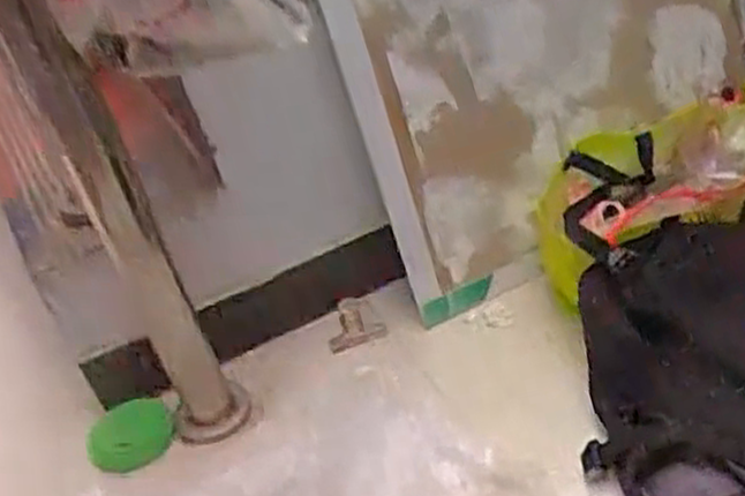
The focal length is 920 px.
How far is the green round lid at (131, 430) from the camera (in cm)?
114.6
